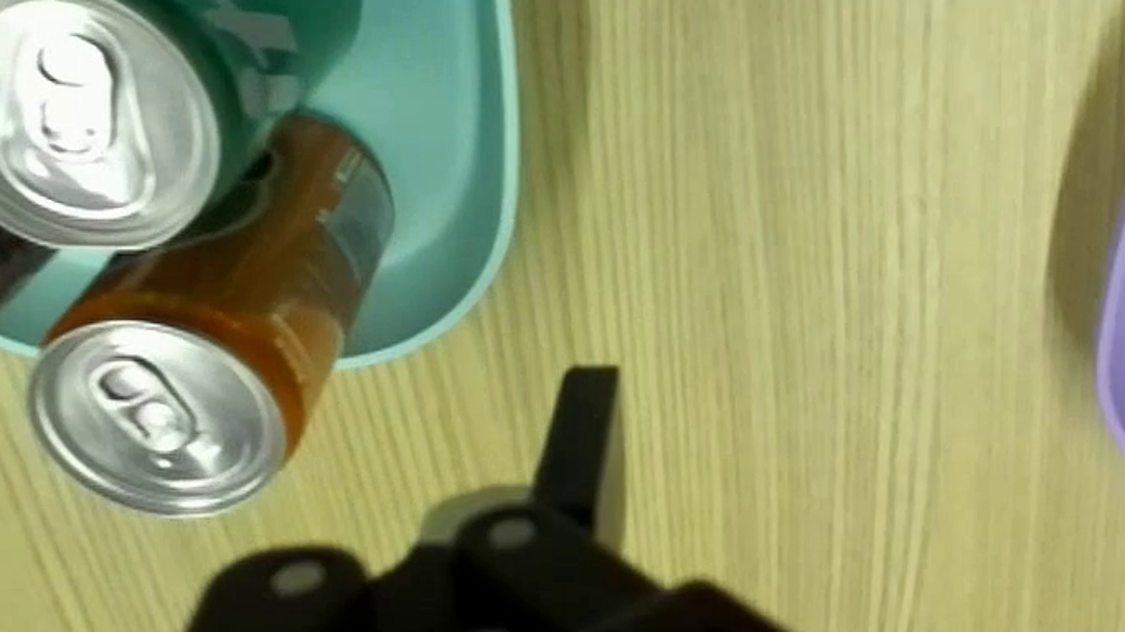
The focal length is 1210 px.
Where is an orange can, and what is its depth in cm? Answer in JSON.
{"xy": [193, 349], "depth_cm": 24.9}
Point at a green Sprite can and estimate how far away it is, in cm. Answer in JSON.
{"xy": [112, 73], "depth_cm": 22.0}
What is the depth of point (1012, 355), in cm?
37.6
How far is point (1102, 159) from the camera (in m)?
0.343
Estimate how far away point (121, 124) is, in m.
0.224
